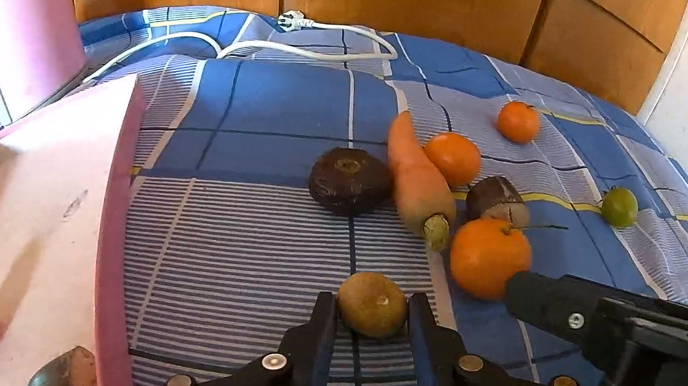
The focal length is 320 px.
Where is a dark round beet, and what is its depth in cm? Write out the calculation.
Location: (350, 181)
Edge pixels: (316, 161), (383, 203)
Size in pixels = √((383 − 316)² + (203 − 161)²) = 79 px
Real size ≈ 4.1 cm
Distance from the camera = focal length × real size ÷ size in pixels = 320 × 4.1 ÷ 79 = 16.6 cm
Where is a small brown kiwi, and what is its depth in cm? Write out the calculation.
Location: (373, 311)
Edge pixels: (371, 272), (371, 338)
Size in pixels = 338 − 272 = 66 px
Real size ≈ 2.5 cm
Distance from the camera = focal length × real size ÷ size in pixels = 320 × 2.5 ÷ 66 = 12.1 cm
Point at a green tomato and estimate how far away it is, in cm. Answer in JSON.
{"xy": [619, 208], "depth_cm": 19.1}
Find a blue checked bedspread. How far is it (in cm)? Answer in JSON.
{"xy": [280, 108], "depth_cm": 21.8}
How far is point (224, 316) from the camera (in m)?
0.12
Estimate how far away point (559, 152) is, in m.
0.26
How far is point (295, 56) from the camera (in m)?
0.26
